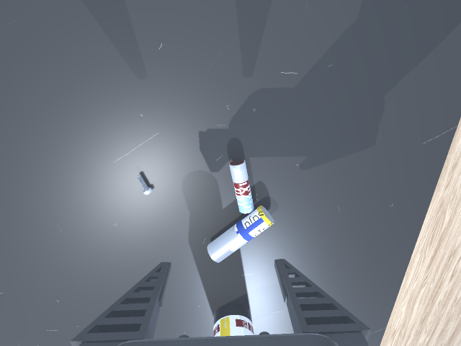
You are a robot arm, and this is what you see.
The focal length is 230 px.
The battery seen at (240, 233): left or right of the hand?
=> right
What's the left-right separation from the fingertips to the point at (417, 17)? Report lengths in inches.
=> right: 5.8 inches
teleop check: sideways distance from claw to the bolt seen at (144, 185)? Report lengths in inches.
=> left: 2.8 inches
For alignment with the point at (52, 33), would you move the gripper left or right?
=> left
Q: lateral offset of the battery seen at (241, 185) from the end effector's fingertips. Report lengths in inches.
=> right: 0.7 inches
